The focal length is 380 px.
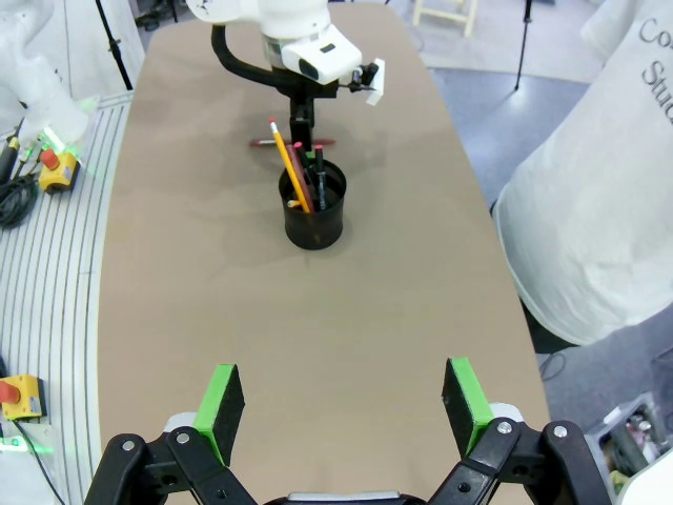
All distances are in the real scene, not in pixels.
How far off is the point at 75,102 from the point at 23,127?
0.500ft

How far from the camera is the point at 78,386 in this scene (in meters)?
0.55

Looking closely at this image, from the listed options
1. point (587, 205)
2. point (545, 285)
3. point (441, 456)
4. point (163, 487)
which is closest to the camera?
point (163, 487)

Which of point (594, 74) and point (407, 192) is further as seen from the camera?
point (594, 74)

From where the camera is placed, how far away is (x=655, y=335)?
4.740 feet

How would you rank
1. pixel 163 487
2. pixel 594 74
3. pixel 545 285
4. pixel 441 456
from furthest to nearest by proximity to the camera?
pixel 594 74 → pixel 545 285 → pixel 441 456 → pixel 163 487

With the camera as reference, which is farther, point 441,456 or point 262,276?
point 262,276

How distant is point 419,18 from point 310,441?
2953mm

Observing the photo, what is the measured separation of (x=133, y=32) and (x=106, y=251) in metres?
1.78

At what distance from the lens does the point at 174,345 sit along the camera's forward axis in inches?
18.20

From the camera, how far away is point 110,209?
543mm

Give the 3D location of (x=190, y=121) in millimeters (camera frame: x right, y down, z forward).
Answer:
(-261, -250, 622)

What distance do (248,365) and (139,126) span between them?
485 mm

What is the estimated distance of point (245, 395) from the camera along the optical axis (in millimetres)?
442

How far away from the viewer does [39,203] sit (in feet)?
2.30

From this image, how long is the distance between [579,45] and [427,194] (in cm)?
339.9

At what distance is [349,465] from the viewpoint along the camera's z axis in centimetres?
41.1

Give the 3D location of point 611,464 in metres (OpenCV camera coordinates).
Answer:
(1.081, 0.799, 1.069)

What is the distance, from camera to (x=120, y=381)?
43.7 centimetres

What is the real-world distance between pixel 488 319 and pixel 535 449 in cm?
43.6

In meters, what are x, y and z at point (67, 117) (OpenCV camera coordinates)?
(-0.647, -0.346, 0.714)

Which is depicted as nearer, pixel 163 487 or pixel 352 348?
pixel 163 487

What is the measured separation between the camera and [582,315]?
53.2 cm
